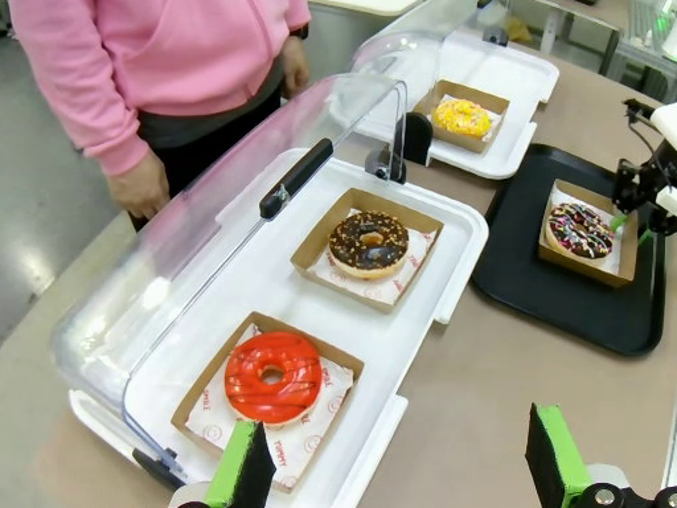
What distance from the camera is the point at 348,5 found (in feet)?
3.734

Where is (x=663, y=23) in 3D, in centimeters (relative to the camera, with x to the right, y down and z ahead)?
(126.4, -94.8, 144.0)

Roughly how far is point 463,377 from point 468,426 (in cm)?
5.4

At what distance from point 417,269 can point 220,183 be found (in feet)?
0.836

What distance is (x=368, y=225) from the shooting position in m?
0.566

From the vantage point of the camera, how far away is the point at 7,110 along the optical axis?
2.444 meters

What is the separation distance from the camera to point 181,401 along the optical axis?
42.2 centimetres

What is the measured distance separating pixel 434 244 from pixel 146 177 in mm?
433

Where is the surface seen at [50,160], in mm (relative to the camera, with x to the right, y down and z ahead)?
(-1439, -479, 2074)

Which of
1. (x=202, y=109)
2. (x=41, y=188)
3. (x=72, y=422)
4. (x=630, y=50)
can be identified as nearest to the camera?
(x=72, y=422)

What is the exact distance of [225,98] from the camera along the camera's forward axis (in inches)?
27.76

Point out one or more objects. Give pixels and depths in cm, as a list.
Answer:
- yellow donut [462, 117]: 71.4 cm
- tray [544, 293]: 54.2 cm

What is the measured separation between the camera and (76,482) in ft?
1.285

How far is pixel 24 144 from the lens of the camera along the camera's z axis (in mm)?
2180

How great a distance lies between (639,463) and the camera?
1.305ft

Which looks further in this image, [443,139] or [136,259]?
[443,139]

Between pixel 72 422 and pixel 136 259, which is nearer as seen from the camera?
pixel 136 259

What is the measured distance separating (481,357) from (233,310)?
27.3 centimetres
